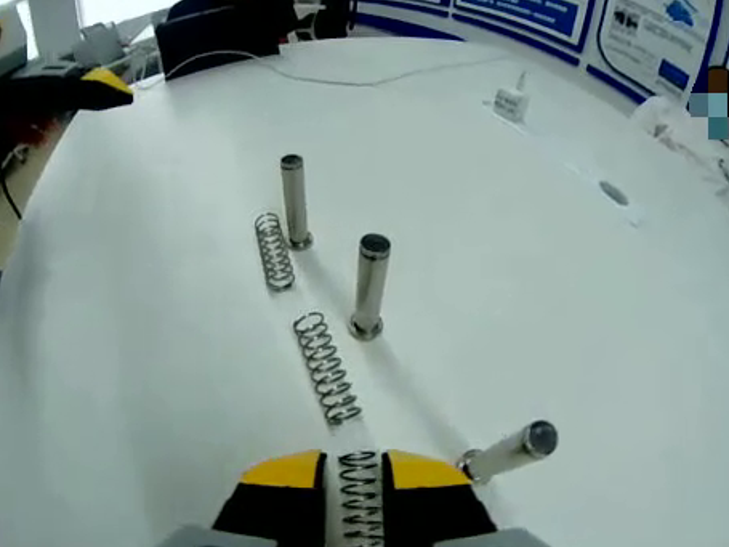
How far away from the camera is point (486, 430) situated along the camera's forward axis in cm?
13.3

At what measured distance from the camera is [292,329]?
0.162 metres

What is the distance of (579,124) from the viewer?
0.433 m

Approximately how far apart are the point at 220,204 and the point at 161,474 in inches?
7.05

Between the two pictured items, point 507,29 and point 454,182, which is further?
point 507,29

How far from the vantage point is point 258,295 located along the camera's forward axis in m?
0.173

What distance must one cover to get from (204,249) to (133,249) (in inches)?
2.26

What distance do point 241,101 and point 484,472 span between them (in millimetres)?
433

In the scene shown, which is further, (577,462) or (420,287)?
(420,287)

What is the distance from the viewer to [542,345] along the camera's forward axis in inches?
6.47

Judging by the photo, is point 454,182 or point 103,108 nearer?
point 103,108

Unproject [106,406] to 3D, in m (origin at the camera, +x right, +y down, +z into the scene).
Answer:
(-0.128, 0.064, 0.122)

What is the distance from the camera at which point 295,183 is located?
0.165m

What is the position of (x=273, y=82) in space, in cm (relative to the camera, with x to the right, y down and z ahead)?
(-12.6, -27.2, 41.1)

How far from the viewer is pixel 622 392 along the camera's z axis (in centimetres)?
14.5

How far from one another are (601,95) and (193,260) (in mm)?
2272

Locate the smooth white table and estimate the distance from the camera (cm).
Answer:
(606, 316), 18.1 cm

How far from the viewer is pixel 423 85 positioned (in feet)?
1.402
